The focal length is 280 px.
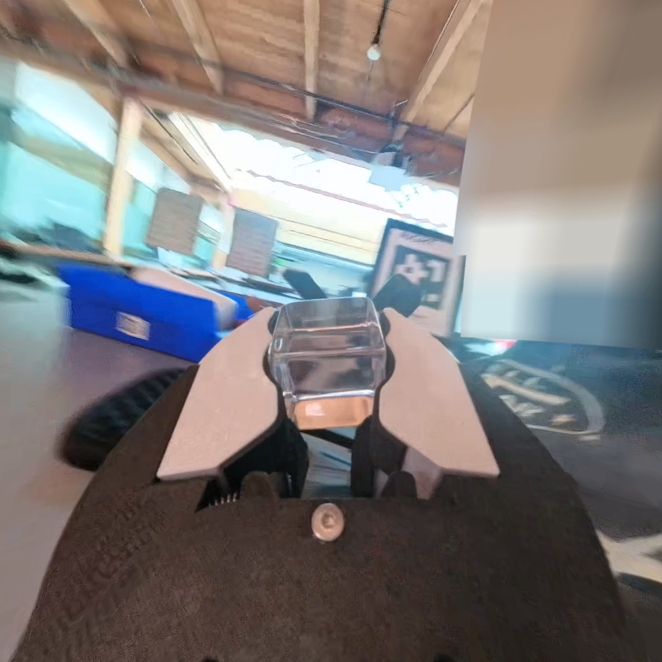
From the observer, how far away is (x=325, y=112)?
3.891m

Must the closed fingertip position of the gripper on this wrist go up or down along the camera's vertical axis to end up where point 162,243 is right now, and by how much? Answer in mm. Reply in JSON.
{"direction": "up", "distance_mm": 439}

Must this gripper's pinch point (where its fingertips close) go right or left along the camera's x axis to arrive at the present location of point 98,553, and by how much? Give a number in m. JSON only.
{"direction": "left", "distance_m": 0.040}

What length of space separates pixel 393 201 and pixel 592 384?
543.7cm

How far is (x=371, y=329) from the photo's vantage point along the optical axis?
0.324 ft

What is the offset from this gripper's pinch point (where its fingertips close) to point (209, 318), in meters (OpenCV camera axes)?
(-0.179, -0.008, 0.266)

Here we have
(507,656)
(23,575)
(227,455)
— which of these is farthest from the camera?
(23,575)

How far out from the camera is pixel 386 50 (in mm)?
2870

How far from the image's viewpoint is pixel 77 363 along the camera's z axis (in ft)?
1.099

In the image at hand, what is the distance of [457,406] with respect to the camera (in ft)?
0.250

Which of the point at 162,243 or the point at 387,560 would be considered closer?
the point at 387,560

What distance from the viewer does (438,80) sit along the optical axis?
3.052m

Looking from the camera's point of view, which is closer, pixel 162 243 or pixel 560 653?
pixel 560 653

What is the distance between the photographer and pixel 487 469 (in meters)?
0.062

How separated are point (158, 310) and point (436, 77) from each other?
11.852 ft

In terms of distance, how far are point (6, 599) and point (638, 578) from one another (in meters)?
0.236

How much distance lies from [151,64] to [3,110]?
6.933 feet

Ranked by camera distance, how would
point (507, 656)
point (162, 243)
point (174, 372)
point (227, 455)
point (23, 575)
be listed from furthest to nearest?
point (162, 243), point (174, 372), point (23, 575), point (227, 455), point (507, 656)

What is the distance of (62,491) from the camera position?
0.162 meters

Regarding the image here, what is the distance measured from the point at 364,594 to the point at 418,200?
18.508 ft

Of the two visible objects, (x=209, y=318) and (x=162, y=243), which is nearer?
(x=209, y=318)

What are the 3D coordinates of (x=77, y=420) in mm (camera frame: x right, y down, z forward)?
(-184, 65, 202)

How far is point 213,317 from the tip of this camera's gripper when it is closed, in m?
0.316

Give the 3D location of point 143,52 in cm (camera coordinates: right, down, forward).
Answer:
(-245.0, -363.0, 362.5)

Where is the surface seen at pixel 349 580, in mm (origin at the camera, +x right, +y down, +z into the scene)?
(3, 38, 43)

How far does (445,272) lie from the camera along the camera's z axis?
2.341 ft

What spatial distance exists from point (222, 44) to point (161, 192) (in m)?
3.289
